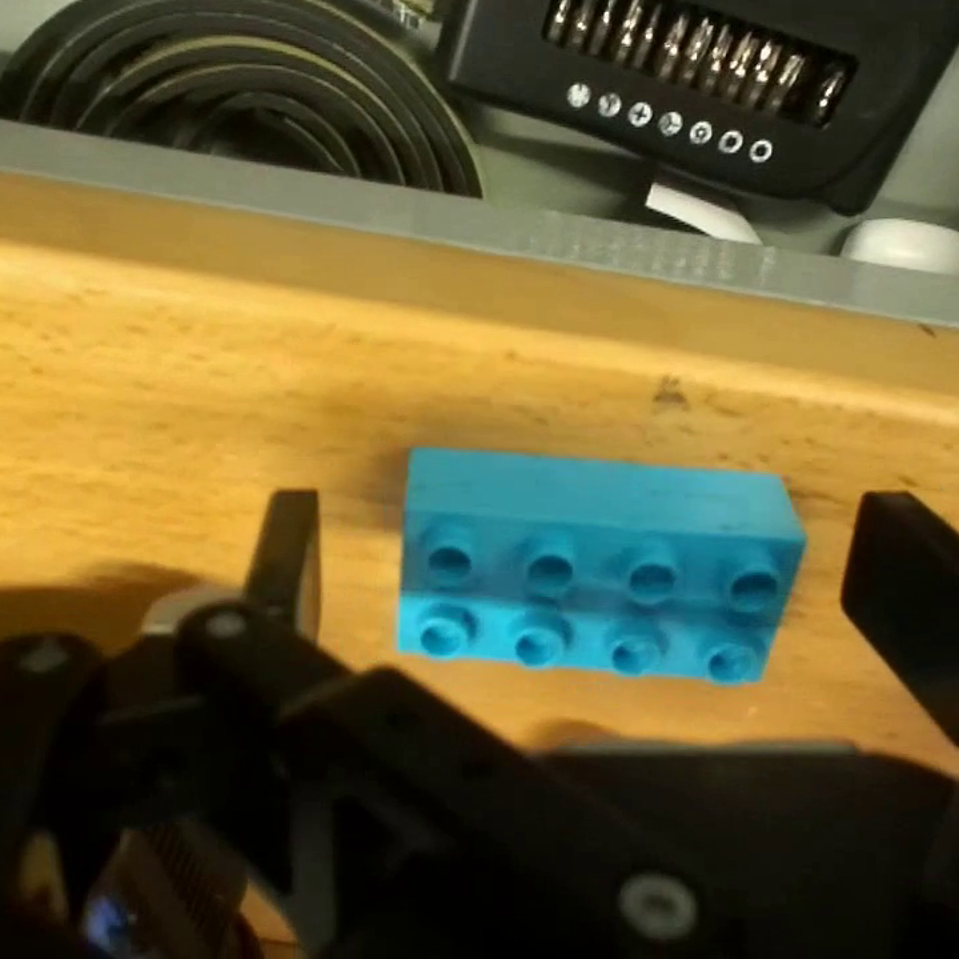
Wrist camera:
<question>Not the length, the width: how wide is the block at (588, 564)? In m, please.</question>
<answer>0.037 m</answer>
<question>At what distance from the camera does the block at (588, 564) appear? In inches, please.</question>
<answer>6.5 in</answer>
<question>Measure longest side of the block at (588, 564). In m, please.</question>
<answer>0.066 m</answer>
